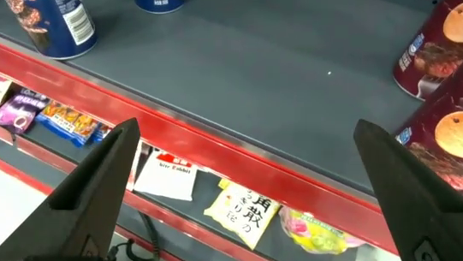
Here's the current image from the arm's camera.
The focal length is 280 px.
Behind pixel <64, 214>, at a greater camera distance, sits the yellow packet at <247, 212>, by 53.5 centimetres.
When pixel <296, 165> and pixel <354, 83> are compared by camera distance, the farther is pixel <354, 83>.
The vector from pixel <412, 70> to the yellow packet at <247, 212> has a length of 42.8 centimetres.
